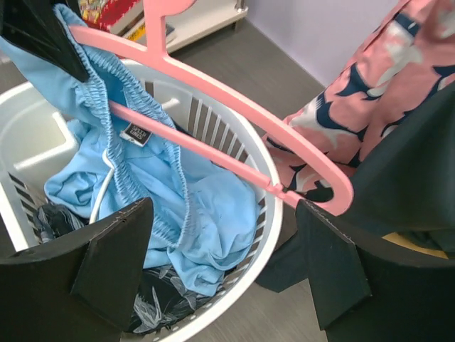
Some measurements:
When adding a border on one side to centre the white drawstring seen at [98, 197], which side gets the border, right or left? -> Left
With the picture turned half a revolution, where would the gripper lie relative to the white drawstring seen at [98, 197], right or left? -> Left
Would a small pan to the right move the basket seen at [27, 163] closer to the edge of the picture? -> Yes
